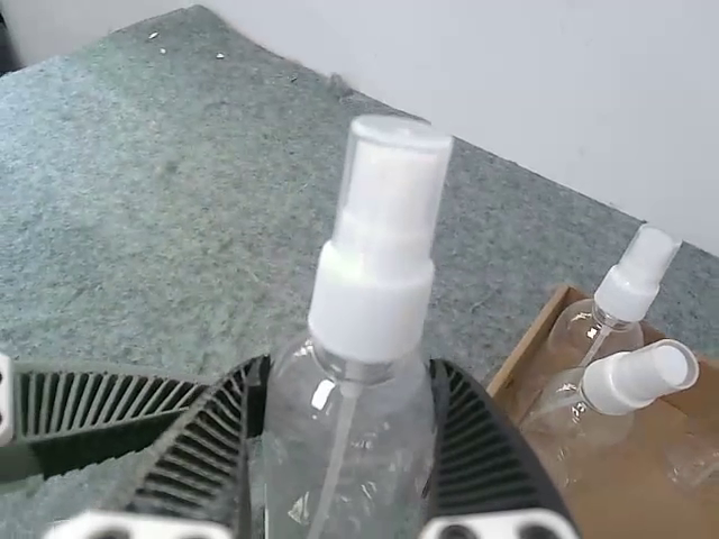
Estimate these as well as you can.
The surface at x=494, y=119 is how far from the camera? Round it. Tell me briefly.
Looks like 60 cm.

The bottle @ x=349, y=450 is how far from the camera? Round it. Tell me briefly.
Looks like 12 cm.

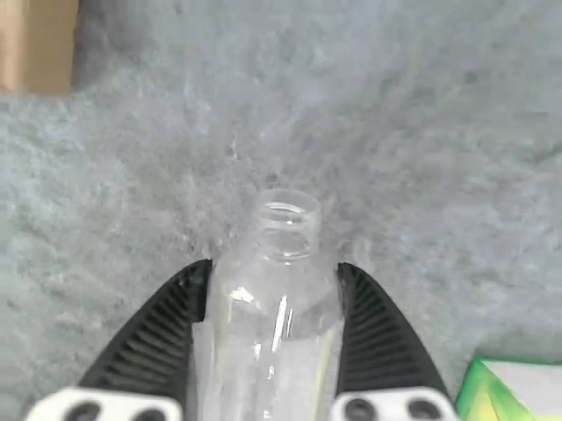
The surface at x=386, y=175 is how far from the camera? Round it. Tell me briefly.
Looks like 22 cm.

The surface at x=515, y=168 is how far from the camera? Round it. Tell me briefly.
Looks like 23 cm.

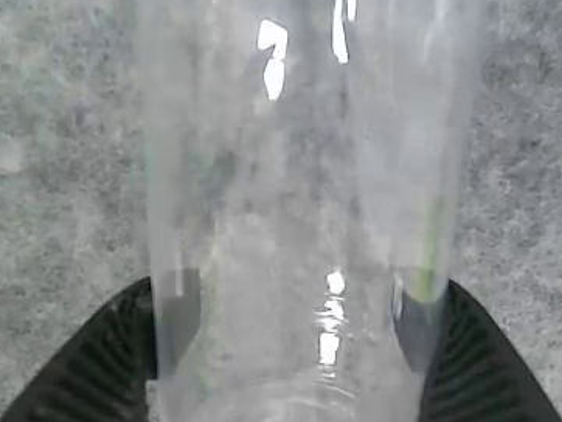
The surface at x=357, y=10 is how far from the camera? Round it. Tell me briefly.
Looks like 12 cm.

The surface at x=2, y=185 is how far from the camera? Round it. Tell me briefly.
Looks like 15 cm.

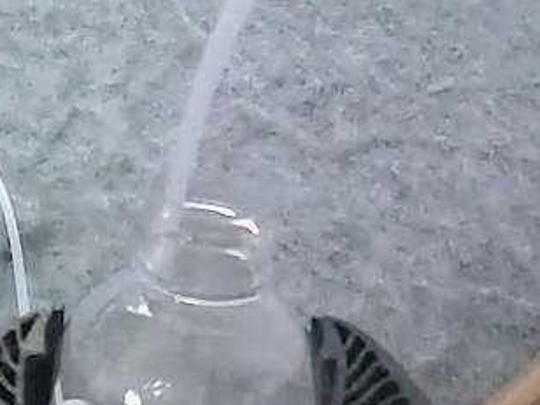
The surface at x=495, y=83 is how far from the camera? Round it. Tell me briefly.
Looks like 37 cm.

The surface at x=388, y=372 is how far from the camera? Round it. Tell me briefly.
Looks like 11 cm.

